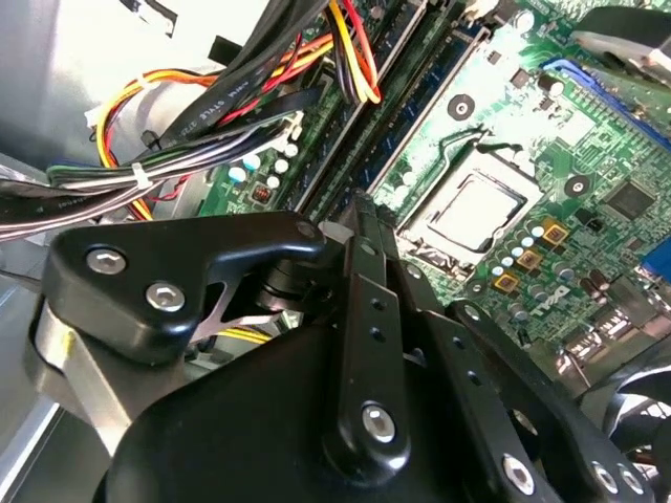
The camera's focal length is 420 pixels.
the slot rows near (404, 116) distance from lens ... 179 mm
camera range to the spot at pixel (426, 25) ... 158 mm
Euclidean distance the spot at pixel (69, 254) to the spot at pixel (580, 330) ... 279 mm
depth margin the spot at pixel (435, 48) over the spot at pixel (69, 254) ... 94 mm
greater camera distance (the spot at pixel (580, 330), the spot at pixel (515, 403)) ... The spot at pixel (580, 330)
